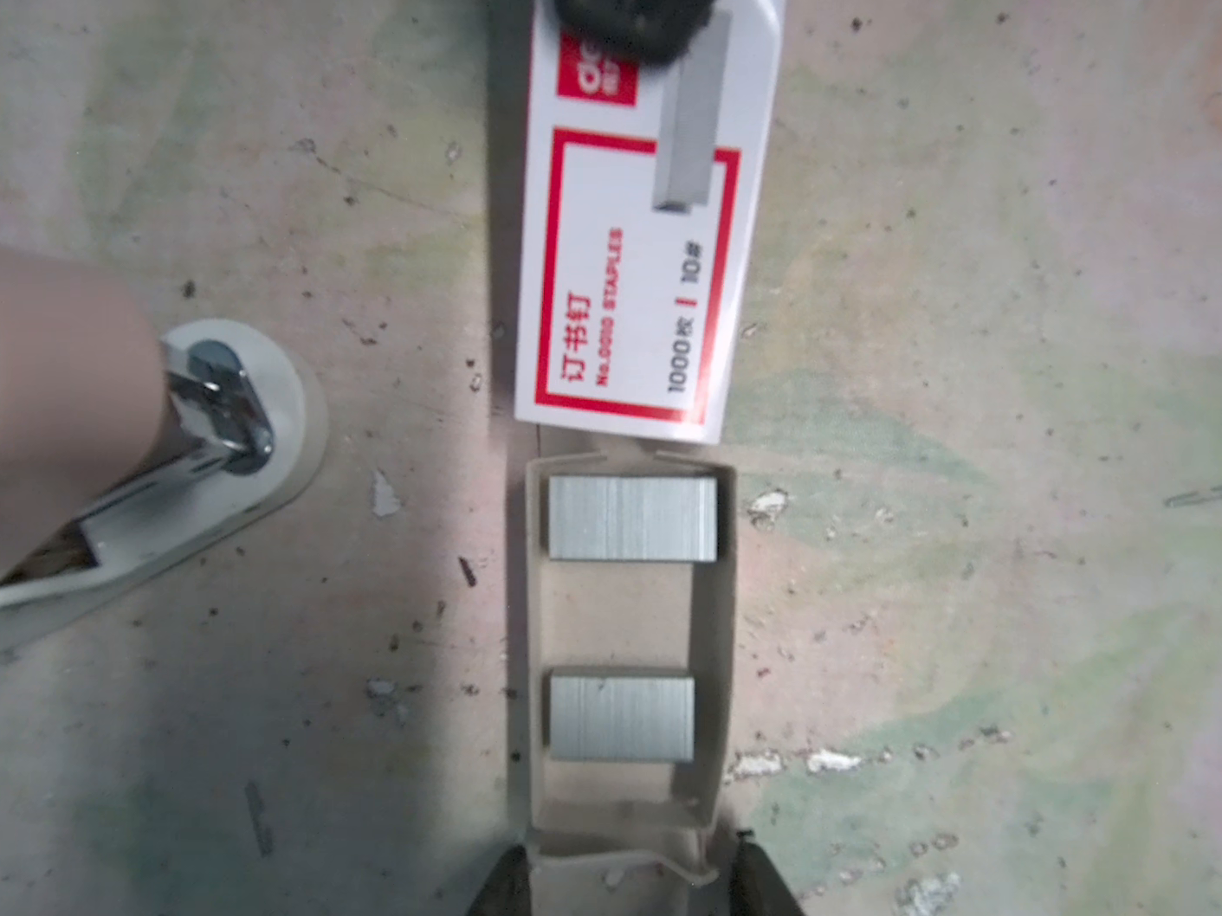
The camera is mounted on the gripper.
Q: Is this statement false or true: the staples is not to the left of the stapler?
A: True.
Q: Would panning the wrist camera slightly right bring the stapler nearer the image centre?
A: No.
